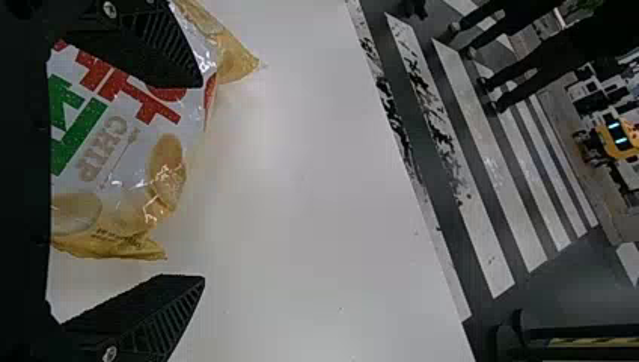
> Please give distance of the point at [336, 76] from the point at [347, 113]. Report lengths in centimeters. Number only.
6.5
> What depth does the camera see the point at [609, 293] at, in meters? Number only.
3.772
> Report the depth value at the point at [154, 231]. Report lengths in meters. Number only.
0.256
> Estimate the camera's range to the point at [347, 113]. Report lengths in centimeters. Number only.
47.6
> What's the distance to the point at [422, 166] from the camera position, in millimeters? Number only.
2093
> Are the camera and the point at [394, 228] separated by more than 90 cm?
No
